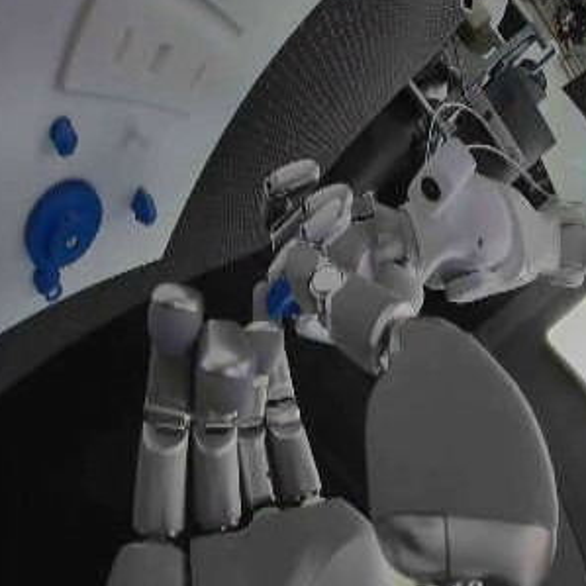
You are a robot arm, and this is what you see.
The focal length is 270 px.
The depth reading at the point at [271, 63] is 22.5 centimetres.
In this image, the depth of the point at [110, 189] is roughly 18.0 centimetres.
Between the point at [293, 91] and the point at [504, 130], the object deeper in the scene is the point at [504, 130].
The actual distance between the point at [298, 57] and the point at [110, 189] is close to 20.4 centimetres.
